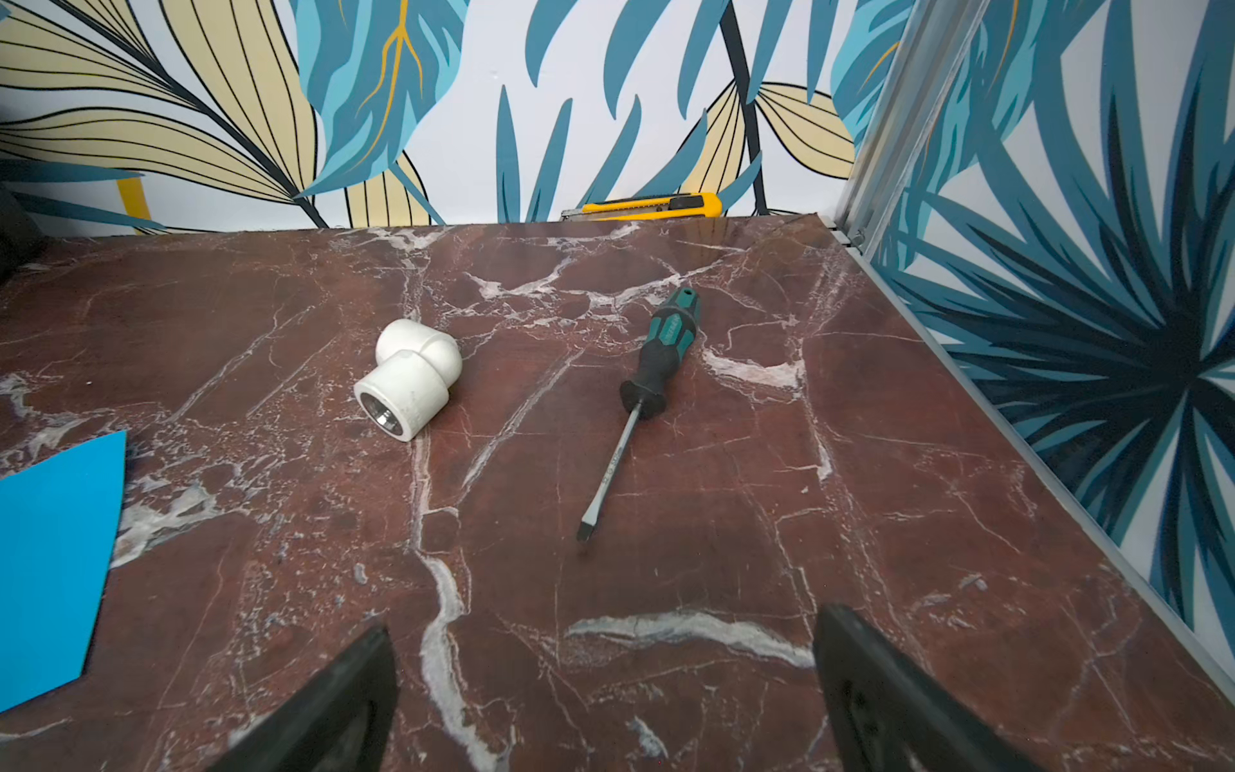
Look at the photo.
Prompt: In a per-half count of items, which half's total, left or right, does the white pipe fitting @ (x=401, y=392) add to?
a: right
b: left
Response: b

Prompt: If a banner gradually covered the image from the top down, which of the yellow utility knife @ (x=688, y=204) or the white pipe fitting @ (x=401, y=392) would be hidden first?
a: the yellow utility knife
b: the white pipe fitting
Response: a

Prompt: After swapping the screwdriver @ (x=671, y=336) with the white pipe fitting @ (x=401, y=392), is the screwdriver @ (x=671, y=336) on the left or right side of the white pipe fitting @ (x=401, y=392), as seen by the camera?
a: left
b: right
Response: a

Prompt: Would a student be correct in claiming the camera is closer to the white pipe fitting @ (x=401, y=392) than to the yellow utility knife @ (x=688, y=204)?
a: no
b: yes
Response: b

Prompt: If both were the same real size, which would look smaller in the photo: the yellow utility knife @ (x=688, y=204) or the white pipe fitting @ (x=401, y=392)?
a: the white pipe fitting
b: the yellow utility knife
Response: b

